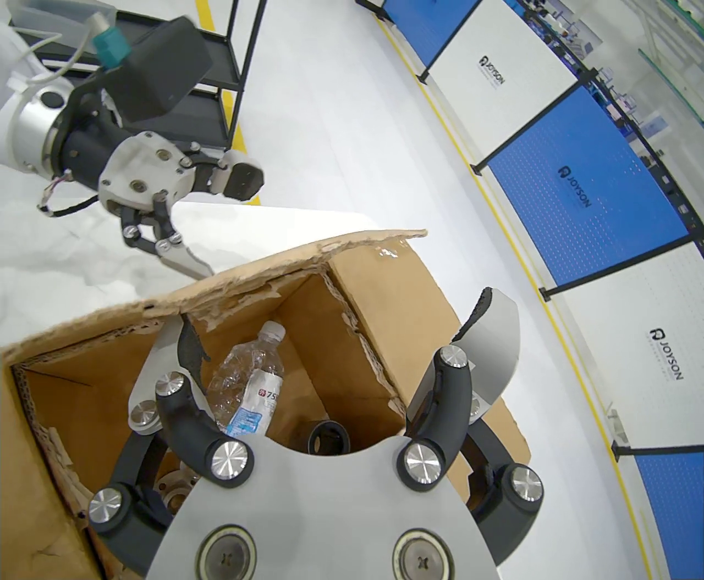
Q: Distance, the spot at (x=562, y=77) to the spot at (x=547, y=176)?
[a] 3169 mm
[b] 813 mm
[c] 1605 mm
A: b
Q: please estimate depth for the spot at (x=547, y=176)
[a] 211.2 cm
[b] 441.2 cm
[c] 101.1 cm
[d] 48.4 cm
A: a
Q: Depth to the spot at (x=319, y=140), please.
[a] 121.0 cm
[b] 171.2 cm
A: b
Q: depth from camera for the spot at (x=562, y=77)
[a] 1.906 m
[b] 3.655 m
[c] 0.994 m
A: a
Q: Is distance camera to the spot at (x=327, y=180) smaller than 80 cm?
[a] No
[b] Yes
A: a
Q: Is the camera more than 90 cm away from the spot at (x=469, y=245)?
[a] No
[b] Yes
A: b
